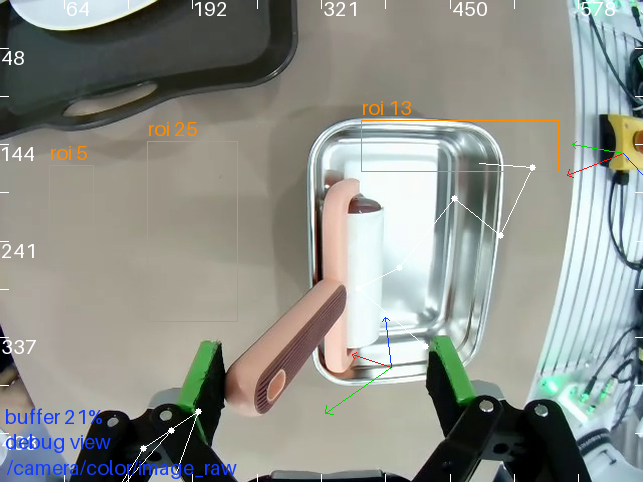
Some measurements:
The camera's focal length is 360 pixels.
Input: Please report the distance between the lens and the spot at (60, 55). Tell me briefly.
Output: Roughly 21.5 cm from the viewpoint.
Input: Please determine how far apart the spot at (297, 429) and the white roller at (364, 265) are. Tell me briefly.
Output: The distance is about 20.4 cm.
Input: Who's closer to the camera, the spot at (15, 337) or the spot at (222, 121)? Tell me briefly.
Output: The spot at (222, 121) is nearer.
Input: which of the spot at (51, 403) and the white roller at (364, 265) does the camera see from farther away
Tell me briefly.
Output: The spot at (51, 403) is more distant.
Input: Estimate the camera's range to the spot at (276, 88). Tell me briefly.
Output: The spot at (276, 88) sits about 24.5 cm away.
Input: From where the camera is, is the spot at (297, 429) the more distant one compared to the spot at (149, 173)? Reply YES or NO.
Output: YES
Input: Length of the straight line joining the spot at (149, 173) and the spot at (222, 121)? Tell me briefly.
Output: 7.0 cm or so.
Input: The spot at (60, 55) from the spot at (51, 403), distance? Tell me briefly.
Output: Approximately 37.0 cm.
